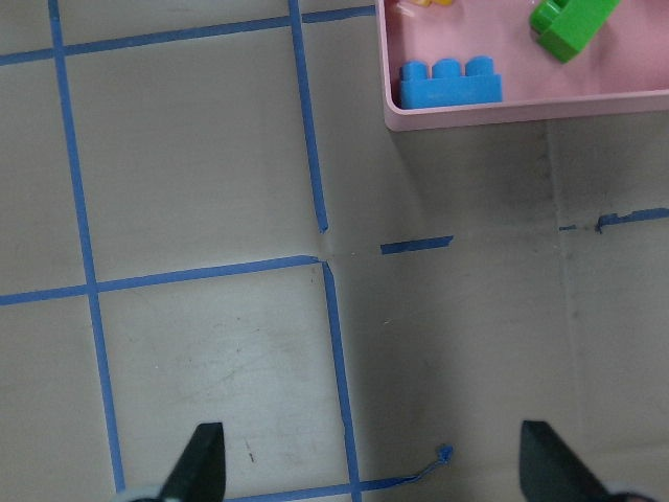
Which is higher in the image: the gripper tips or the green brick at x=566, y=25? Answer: the green brick at x=566, y=25
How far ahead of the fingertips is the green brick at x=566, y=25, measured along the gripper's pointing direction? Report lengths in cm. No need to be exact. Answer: 32 cm
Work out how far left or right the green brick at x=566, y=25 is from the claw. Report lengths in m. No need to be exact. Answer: right: 0.20 m
